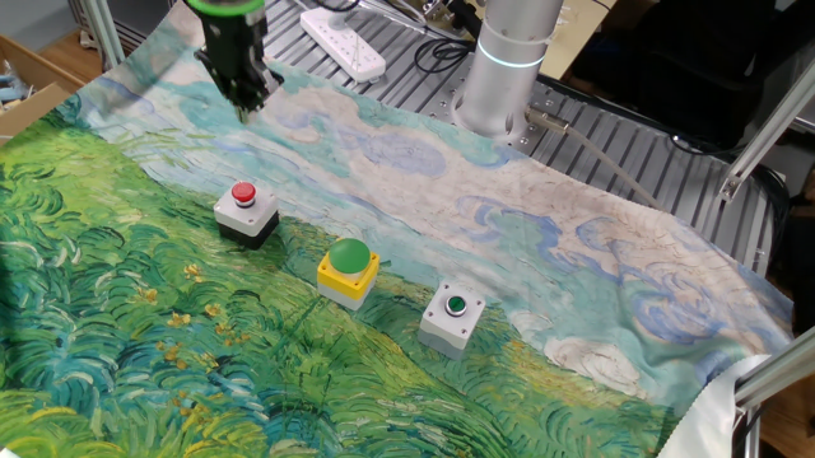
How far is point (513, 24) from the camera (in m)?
0.96
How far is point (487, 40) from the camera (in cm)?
101.6
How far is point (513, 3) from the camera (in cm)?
93.6
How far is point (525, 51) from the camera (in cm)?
99.5
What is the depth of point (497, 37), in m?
0.99
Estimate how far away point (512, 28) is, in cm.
96.5
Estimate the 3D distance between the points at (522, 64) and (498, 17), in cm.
9.5
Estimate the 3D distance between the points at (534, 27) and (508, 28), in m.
0.04
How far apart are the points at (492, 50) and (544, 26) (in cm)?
9.9
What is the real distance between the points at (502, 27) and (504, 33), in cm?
1.1
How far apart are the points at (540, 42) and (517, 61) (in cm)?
4.9
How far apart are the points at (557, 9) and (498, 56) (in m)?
0.12
